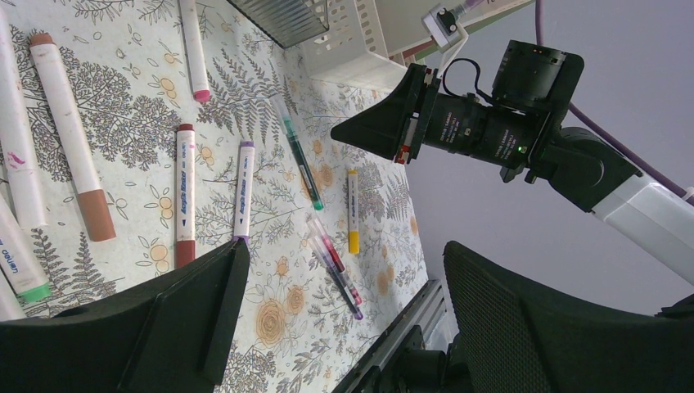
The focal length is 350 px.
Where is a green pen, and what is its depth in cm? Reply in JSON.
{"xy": [278, 102], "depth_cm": 40.4}
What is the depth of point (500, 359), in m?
0.092
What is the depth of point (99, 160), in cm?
22.2
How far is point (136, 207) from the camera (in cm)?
23.7
